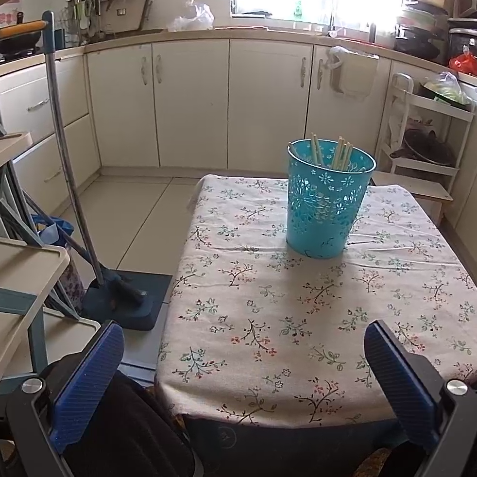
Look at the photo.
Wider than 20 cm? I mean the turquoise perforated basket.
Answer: no
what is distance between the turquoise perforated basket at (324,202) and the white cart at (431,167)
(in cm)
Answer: I get 105.3 cm.
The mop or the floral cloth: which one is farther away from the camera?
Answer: the mop
